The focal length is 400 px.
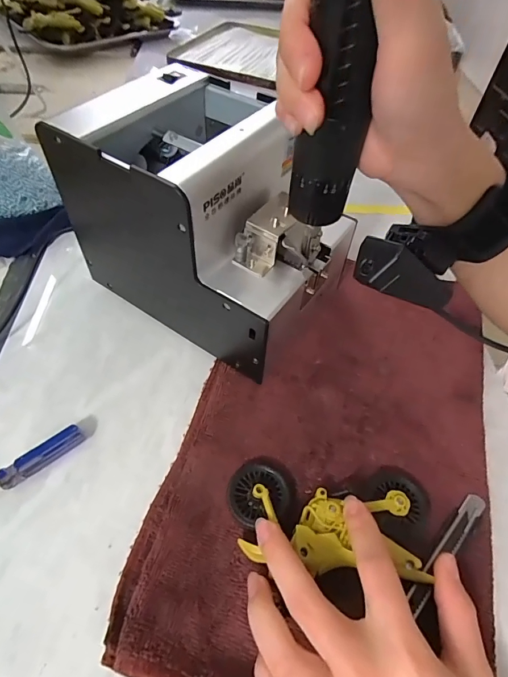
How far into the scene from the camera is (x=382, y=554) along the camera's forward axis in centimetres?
20.4

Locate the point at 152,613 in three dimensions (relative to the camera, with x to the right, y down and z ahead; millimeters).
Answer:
(-51, 138, 202)

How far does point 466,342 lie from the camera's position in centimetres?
32.8

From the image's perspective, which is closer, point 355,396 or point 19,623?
point 19,623

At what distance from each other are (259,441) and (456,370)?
16.7 cm

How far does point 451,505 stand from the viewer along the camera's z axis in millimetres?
252

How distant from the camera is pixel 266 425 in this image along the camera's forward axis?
0.279 metres

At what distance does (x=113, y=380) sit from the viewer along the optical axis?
304 mm

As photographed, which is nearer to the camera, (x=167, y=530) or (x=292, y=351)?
(x=167, y=530)

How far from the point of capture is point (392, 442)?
27.6 cm

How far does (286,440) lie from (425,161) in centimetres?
18.7

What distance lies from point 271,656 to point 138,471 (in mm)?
131

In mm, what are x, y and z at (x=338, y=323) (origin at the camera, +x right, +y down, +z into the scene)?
(72, -13, 335)

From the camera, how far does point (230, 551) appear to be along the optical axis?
9.20 inches

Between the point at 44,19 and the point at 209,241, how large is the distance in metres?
0.652

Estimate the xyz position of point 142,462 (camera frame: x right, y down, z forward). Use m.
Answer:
(-0.075, 0.084, 0.268)

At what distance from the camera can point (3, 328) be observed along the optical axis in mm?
325

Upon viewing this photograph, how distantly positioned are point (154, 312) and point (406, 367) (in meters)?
0.209

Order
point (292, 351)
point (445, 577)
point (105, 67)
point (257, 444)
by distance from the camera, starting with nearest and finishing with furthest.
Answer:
point (445, 577) < point (257, 444) < point (292, 351) < point (105, 67)

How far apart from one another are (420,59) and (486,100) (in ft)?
6.365

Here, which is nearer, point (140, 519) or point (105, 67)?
point (140, 519)

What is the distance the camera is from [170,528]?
0.232 m

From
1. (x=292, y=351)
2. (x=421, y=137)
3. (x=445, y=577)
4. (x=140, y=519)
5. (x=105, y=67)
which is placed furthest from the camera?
(x=105, y=67)
